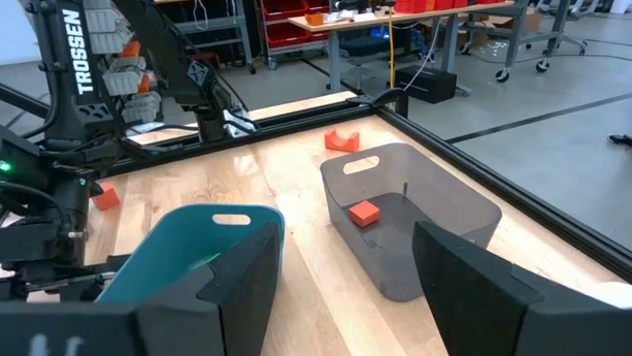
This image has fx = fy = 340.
[INFO] sensor-to-spot at [354, 252] distance: 0.41 m.
[INFO] the spot at [7, 17] depth value: 3.43 m.
[INFO] larger camera distance the spot at [365, 79] or the spot at [336, 67]: The spot at [365, 79].
[INFO] the spot at [354, 5] z distance from camera: 2.38 m.
[INFO] the spot at [292, 34] range from camera: 3.54 m.
[INFO] the spot at [261, 160] depth (from camera): 0.62 m.
[INFO] est. distance the spot at [7, 17] to the spot at [365, 79]: 3.84 m.
